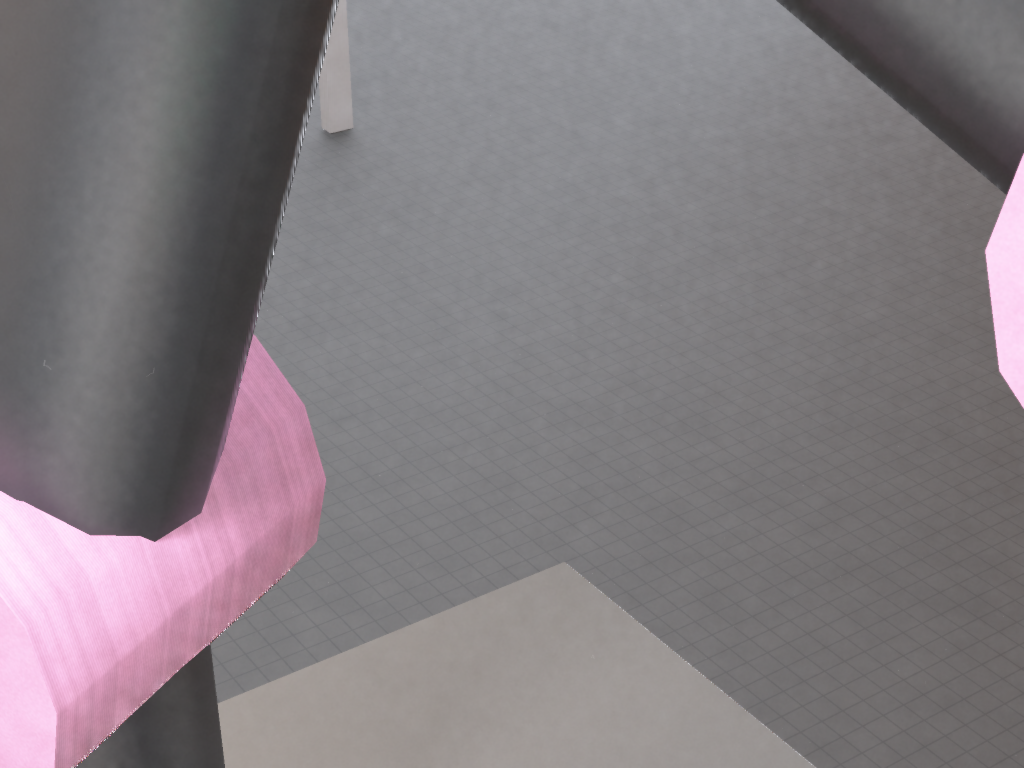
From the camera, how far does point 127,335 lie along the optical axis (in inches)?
13.00

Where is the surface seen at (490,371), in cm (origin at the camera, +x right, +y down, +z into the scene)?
(-3.3, -1.9, 268.7)

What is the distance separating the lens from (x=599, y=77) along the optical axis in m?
3.849

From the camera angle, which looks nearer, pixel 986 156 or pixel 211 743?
pixel 986 156

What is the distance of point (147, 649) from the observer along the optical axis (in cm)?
37.7

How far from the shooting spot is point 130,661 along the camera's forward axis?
14.66 inches

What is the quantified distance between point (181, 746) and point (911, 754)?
5.327ft

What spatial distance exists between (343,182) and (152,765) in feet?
9.778

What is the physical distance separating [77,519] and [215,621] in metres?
0.056

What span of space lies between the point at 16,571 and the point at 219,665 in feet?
5.781

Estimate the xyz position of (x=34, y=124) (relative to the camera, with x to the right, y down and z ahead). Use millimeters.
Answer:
(-83, -45, 303)

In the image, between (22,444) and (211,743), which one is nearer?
(22,444)

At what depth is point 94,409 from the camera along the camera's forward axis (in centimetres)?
34.1

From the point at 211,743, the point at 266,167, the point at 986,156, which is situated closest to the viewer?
the point at 986,156

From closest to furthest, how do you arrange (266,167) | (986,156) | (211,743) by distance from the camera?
1. (986,156)
2. (266,167)
3. (211,743)

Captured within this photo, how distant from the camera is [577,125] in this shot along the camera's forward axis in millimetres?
3595

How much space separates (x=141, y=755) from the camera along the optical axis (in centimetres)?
40.7

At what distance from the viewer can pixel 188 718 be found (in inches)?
16.40

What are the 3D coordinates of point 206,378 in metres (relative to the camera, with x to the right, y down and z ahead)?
(-0.062, -0.001, 0.352)

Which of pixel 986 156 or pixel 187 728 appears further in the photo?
pixel 187 728

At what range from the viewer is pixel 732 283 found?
294.7 cm

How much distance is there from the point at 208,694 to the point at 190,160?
167mm

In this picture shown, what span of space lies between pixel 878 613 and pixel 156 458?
1.881m
